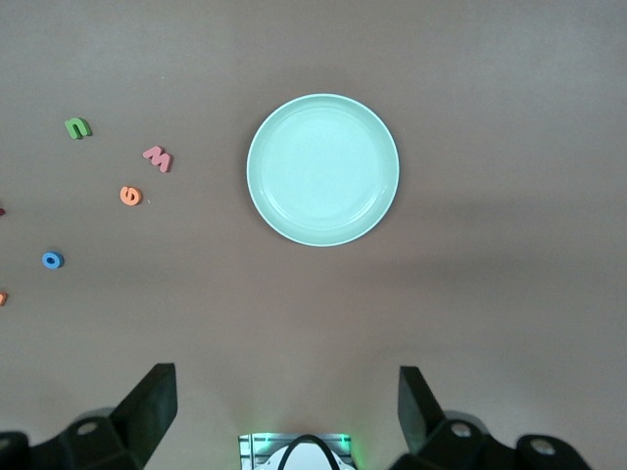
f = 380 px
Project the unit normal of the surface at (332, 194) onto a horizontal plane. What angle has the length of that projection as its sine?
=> 1°
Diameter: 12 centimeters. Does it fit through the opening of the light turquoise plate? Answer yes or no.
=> yes
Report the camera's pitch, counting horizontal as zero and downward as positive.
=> 72°
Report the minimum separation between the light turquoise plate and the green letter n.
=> 21 centimeters
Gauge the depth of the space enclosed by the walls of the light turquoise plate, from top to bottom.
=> 2 centimeters
